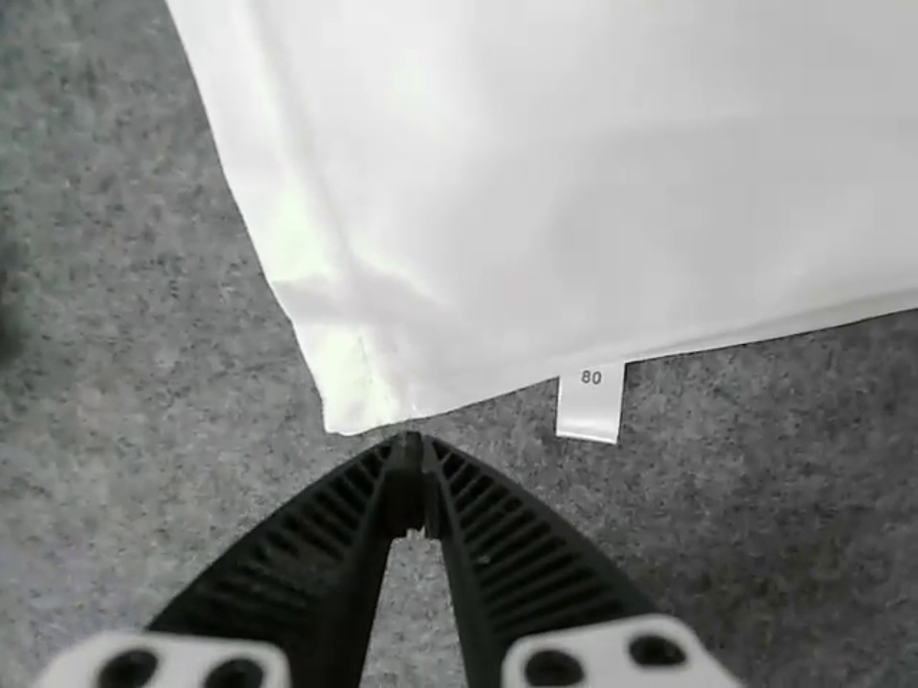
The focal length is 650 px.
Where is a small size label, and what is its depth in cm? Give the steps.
Position in the image: (590, 402)
Endpoints: (558, 396), (621, 403)
Apparent span = √((621 - 558)² + (403 - 396)²) = 63 px
Physical span ≈ 1.5 cm
Depth = focal length × physical span / apparent span = 650 × 1.5 / 63 = 15.5 cm
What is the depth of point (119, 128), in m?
0.140
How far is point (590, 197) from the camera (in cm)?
14.1
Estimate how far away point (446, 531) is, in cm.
10.7
